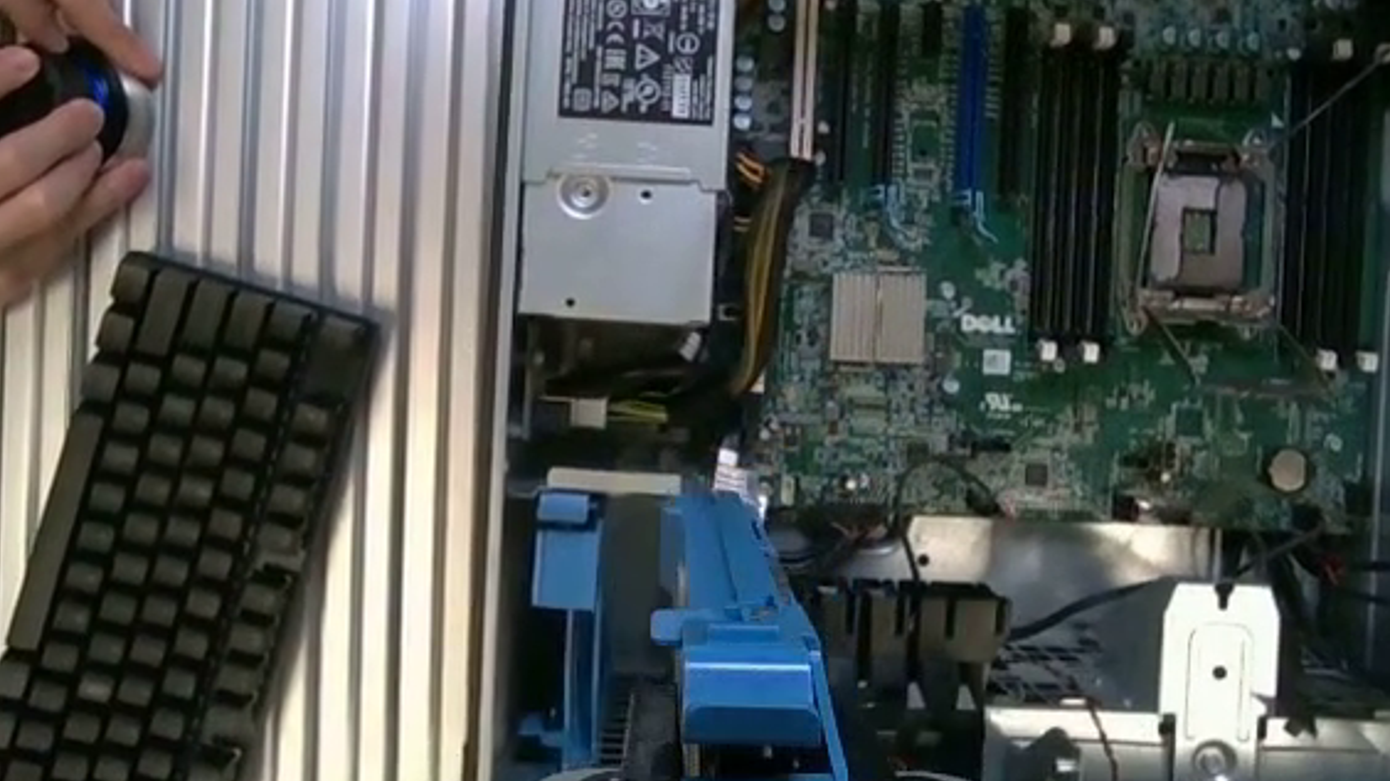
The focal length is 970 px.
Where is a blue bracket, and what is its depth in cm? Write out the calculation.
Location: (755, 686)
Opposite edges: (681, 718), (828, 699)
Size in pixels = sqrt((828 - 681)**2 + (718 - 699)**2) = 148 px
True size ~ 2.0 cm
Depth = focal length * true size / size in pixels = 970 * 2.0 / 148 = 13.1 cm
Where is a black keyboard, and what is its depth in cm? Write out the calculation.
Location: (186, 516)
Opposite edges: (25, 582), (272, 658)
Size in pixels = sqrt((272 - 25)**2 + (658 - 582)**2) = 258 px
True size ~ 12.2 cm
Depth = focal length * true size / size in pixels = 970 * 12.2 / 258 = 45.9 cm
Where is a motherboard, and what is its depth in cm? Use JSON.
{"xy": [1083, 262], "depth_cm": 46.7}
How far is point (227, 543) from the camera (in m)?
0.447
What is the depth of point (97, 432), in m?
0.448
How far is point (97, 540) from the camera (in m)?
0.449
